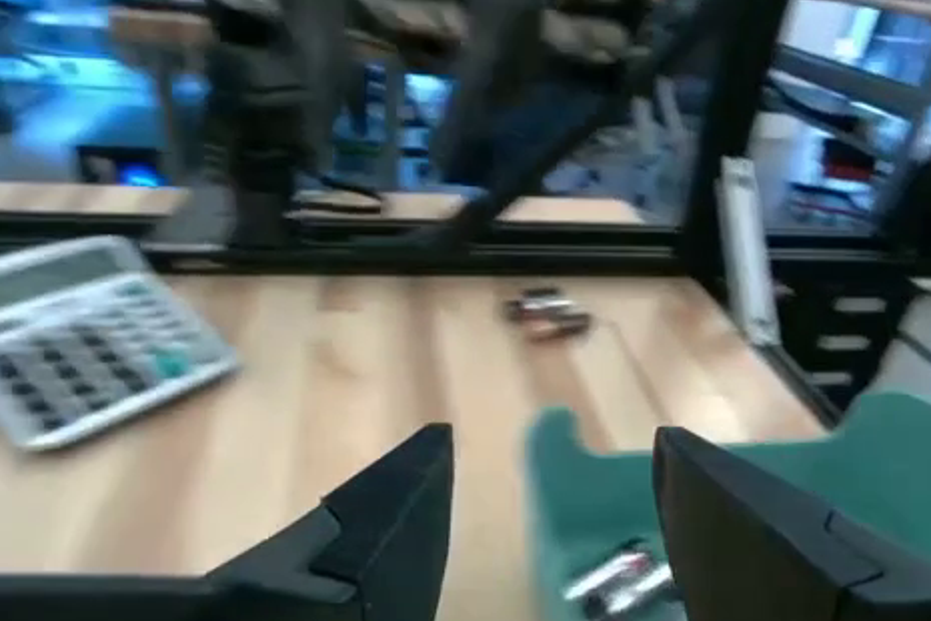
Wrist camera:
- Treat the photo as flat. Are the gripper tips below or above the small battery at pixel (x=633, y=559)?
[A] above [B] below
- [A]
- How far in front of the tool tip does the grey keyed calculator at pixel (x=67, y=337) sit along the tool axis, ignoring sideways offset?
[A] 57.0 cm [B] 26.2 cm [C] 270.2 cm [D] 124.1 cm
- [B]
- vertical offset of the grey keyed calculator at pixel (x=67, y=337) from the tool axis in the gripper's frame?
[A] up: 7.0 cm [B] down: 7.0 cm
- [B]
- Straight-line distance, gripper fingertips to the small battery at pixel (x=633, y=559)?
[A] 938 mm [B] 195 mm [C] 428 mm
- [B]
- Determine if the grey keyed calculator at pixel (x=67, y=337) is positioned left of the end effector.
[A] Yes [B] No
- [A]
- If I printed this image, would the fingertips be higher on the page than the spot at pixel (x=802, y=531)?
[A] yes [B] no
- [A]
